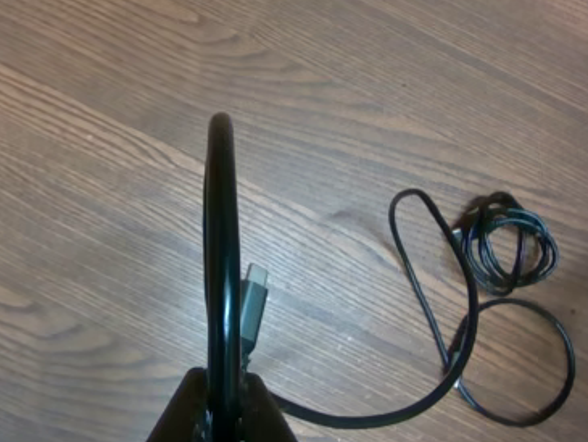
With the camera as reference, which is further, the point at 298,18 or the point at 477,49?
the point at 477,49

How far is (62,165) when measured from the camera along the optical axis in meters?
0.407

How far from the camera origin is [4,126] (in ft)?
1.313

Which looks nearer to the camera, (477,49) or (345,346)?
(345,346)

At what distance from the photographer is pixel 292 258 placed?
1.459ft

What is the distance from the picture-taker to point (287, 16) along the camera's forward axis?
1.580 feet

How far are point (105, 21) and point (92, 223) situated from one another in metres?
0.179

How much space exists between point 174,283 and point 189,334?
4.3cm

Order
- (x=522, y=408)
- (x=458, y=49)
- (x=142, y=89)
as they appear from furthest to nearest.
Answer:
(x=458, y=49) > (x=522, y=408) > (x=142, y=89)

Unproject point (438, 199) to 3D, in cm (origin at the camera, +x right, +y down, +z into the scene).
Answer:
(12.8, -2.0, 48.9)

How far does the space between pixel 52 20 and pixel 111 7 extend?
0.052 meters

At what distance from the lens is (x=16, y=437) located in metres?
0.368

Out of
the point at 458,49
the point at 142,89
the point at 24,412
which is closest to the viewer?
the point at 24,412

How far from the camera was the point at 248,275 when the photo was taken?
431mm

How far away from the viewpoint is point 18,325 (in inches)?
14.95

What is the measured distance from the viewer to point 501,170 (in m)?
0.511

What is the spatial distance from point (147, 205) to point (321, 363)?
193mm

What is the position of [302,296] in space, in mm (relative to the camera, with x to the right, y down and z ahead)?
(5, 62, 442)

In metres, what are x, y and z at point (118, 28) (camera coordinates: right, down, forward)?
(-0.153, -0.168, 0.439)

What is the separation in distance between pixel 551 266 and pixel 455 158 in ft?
0.407

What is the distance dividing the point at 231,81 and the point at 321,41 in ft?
0.313

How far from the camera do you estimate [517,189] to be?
1.678ft

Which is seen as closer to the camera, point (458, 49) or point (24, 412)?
point (24, 412)
